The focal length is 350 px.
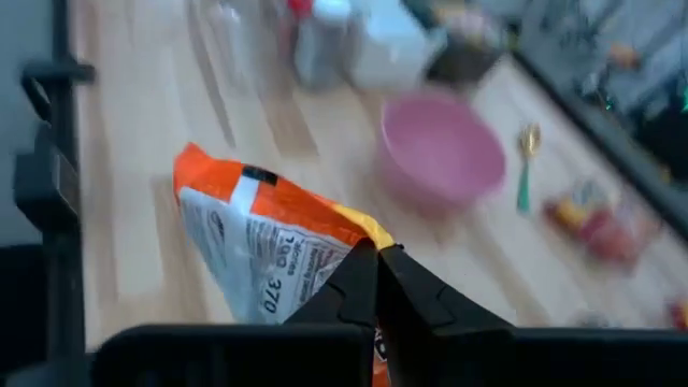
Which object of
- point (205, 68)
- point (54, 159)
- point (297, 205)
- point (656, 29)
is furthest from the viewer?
point (656, 29)

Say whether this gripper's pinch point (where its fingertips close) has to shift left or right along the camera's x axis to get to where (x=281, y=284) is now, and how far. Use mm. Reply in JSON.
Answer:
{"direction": "left", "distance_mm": 33}

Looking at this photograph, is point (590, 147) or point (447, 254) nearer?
point (447, 254)

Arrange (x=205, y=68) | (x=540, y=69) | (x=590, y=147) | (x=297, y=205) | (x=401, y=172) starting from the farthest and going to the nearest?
1. (x=540, y=69)
2. (x=590, y=147)
3. (x=205, y=68)
4. (x=401, y=172)
5. (x=297, y=205)

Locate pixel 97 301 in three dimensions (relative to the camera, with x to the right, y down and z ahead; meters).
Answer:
(-0.184, 0.078, 0.258)

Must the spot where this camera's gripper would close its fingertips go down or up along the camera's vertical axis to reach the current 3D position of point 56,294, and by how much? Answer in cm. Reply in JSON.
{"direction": "down", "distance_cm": 5.3}

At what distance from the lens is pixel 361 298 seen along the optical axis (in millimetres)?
68

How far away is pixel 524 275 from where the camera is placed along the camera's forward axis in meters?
0.388

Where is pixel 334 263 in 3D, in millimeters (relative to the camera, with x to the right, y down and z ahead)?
(-3, 22, 116)

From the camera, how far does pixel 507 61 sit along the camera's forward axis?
2.207 ft

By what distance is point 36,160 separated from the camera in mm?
249

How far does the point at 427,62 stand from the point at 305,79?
0.666 ft

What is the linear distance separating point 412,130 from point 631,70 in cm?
325.4

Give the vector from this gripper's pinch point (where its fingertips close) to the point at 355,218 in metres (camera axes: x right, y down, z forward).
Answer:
(-0.007, -0.011, 0.004)

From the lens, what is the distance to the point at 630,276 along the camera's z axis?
0.436 m

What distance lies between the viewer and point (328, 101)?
45.7cm

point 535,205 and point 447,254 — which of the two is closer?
point 447,254

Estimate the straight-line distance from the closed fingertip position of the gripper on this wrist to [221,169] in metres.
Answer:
0.081

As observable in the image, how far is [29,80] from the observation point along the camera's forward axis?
13.51 inches

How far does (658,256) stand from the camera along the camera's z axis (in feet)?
1.557

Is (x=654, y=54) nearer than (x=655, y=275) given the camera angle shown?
No

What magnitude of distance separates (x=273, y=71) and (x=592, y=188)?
0.436 meters

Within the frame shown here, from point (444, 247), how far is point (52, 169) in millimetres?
352

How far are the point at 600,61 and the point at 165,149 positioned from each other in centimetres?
353.6

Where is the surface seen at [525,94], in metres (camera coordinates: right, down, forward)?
(0.322, -0.182, 0.620)

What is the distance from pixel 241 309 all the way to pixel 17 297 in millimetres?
220

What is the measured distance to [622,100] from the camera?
105.56 inches
